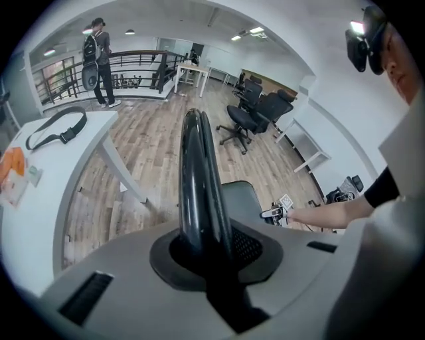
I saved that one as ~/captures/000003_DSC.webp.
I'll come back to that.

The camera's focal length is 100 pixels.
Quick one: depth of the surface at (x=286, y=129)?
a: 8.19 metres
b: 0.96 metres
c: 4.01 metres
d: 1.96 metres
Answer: d
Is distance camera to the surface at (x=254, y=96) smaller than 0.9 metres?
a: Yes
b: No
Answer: b
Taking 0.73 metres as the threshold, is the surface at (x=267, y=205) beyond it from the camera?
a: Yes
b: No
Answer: a
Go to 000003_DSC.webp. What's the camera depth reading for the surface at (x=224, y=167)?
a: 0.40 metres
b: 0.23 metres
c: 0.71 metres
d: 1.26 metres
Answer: d
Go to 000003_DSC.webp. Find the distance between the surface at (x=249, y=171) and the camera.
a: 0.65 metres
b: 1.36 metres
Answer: b
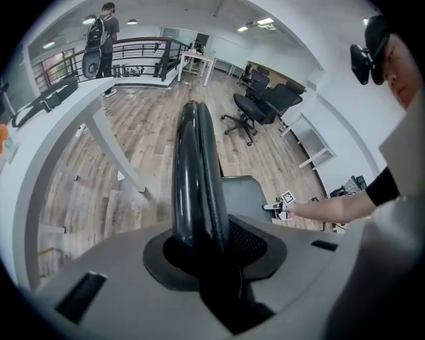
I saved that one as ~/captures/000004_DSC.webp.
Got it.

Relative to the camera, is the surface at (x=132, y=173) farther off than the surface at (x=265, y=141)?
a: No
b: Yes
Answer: a
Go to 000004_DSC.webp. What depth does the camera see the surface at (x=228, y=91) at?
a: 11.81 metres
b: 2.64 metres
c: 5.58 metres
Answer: b
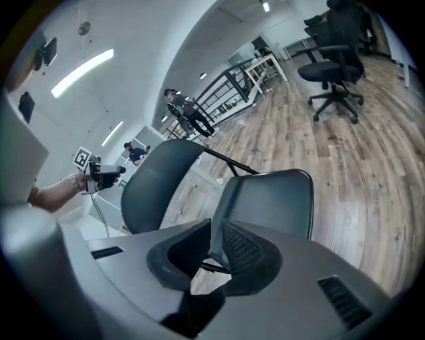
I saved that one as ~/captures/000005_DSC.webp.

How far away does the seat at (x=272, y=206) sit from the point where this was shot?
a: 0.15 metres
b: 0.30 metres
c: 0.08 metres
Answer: b
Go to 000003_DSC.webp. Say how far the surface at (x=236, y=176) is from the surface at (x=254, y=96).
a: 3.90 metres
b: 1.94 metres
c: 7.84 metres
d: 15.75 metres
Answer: b
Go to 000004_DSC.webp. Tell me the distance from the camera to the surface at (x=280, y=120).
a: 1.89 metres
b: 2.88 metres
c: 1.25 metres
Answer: b
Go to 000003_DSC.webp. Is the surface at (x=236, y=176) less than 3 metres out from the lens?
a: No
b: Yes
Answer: b
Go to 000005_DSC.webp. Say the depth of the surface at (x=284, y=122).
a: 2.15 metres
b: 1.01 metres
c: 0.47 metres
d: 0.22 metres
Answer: b
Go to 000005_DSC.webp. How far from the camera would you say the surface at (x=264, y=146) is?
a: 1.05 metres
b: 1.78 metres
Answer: a
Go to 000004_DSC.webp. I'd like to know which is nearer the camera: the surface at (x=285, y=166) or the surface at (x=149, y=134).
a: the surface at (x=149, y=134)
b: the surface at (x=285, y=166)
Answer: a
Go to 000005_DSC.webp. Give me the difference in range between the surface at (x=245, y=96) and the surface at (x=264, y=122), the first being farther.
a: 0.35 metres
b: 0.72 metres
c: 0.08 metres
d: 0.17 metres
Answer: b
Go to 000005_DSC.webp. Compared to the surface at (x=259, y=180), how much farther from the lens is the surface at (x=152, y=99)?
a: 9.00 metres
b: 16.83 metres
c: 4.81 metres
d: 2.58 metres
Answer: d
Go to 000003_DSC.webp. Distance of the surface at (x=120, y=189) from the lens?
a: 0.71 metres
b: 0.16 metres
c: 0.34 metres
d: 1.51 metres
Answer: a
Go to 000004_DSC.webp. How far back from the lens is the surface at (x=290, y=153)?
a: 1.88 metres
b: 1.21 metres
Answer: a
